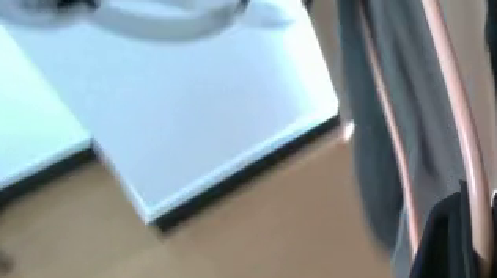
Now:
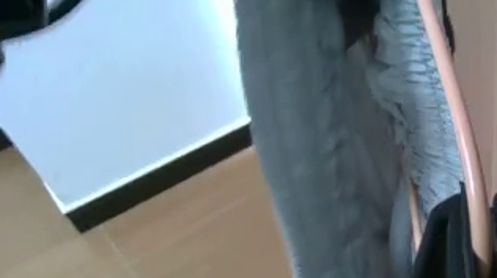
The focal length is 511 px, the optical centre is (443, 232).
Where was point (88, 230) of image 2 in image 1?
[170, 231]
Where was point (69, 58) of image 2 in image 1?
[148, 74]
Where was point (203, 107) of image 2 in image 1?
[267, 112]
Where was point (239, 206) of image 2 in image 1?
[304, 204]
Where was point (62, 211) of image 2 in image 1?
[146, 214]
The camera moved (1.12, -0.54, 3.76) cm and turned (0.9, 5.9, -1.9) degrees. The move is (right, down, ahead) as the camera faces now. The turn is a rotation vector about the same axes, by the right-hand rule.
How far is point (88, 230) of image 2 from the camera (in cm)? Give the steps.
Match in image 1: (170, 231)
Lens distortion: too large to triangulate
Estimated depth ≈ 163.4 cm
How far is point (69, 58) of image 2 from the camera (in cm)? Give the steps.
Match in image 1: (148, 74)
Lens distortion: too large to triangulate
Estimated depth ≈ 147.5 cm
